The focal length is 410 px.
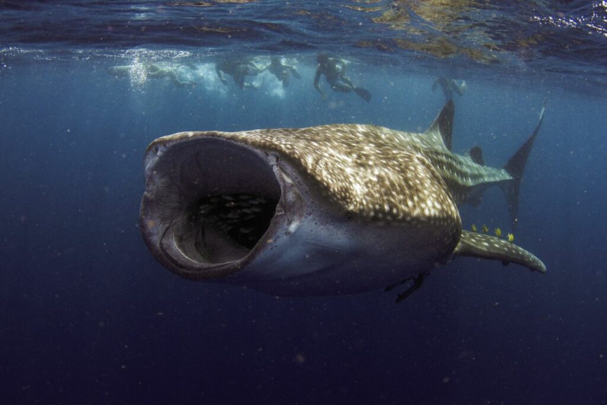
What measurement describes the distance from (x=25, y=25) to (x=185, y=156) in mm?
16426

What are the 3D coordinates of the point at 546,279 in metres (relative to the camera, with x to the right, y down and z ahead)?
(14.35, 4.56, 24.27)

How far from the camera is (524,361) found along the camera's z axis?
48.9 ft

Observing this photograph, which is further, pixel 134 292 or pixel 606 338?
pixel 606 338

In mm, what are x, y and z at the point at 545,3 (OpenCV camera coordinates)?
(5826, -4792, 9875)

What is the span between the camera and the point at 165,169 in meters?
2.73

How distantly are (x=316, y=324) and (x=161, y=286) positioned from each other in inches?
265

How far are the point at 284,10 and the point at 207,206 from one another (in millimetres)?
11362

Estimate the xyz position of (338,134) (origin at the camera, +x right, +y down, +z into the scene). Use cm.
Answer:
(34, -65, 394)

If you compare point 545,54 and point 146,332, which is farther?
point 545,54

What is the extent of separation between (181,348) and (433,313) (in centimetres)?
845

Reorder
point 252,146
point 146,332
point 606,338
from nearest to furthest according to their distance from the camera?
point 252,146
point 146,332
point 606,338

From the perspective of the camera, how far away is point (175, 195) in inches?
116

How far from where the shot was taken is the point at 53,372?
513 inches

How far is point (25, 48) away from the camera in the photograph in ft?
66.9

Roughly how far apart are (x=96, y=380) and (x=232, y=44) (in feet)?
49.4

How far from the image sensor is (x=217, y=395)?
1106 centimetres

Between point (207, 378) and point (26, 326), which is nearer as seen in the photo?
point (207, 378)

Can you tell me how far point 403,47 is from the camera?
1877 centimetres

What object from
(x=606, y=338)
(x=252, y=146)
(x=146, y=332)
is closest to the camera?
(x=252, y=146)

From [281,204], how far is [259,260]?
34 cm

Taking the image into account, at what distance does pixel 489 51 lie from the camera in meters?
17.1

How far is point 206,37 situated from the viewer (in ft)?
58.2
